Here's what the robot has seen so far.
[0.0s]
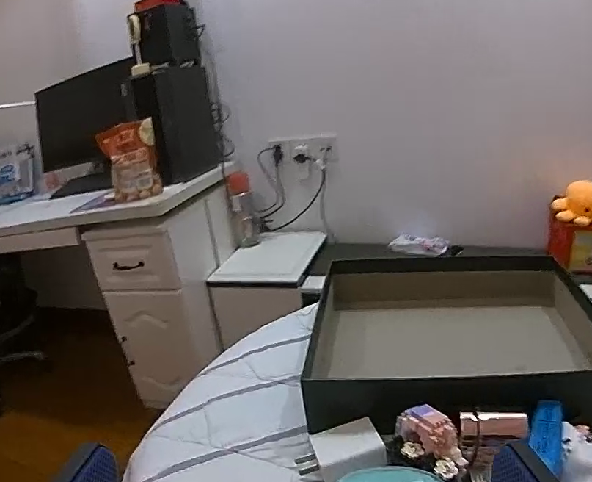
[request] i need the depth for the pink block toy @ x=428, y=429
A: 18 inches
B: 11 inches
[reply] B
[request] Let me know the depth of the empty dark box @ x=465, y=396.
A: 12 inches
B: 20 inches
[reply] A
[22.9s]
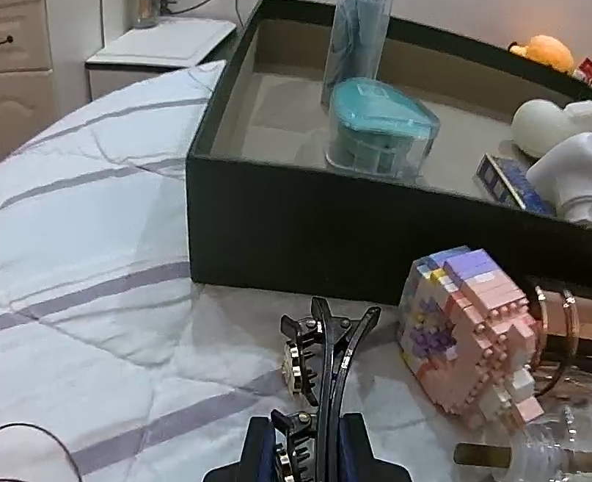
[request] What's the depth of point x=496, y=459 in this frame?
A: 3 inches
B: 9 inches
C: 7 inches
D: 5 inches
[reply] D
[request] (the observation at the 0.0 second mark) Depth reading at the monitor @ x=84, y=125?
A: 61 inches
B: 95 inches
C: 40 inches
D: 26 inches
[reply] A
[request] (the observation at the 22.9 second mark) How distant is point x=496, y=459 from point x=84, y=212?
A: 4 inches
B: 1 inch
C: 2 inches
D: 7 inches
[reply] D
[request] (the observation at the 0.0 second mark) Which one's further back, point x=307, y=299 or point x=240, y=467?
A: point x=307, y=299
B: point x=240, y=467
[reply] A
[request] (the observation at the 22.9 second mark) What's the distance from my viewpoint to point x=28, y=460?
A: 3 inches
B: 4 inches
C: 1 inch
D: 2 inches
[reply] B
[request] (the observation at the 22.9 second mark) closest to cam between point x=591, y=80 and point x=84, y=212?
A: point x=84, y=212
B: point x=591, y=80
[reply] A
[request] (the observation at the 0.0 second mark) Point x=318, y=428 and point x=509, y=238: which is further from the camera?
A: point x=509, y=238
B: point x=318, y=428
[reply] A
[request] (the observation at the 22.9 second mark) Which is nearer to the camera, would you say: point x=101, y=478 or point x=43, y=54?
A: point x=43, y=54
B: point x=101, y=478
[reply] B
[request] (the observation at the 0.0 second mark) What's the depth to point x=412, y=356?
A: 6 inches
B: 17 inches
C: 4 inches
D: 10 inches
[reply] B
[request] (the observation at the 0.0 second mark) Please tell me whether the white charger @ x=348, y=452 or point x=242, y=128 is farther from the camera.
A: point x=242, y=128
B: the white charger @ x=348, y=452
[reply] A
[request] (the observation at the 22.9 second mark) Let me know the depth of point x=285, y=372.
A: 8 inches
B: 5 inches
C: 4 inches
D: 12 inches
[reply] B
